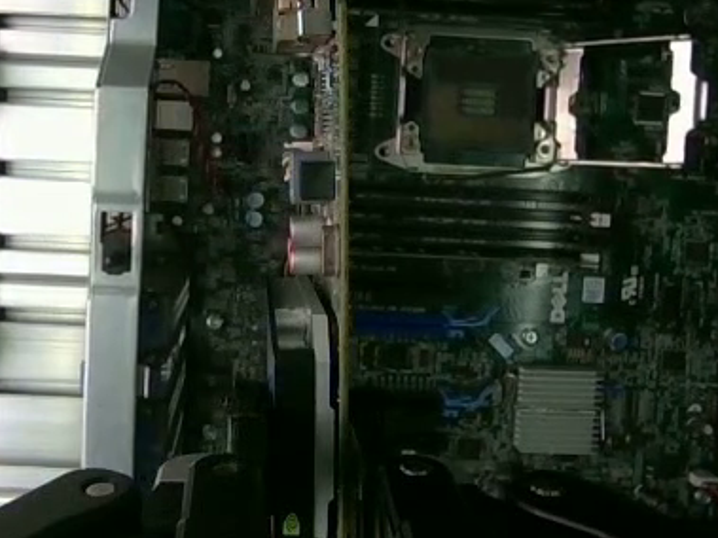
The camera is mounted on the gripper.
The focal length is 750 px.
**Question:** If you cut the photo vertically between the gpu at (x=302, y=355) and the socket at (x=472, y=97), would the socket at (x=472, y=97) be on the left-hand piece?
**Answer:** No.

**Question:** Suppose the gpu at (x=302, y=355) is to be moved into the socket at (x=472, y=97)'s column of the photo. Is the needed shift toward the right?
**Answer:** Yes.

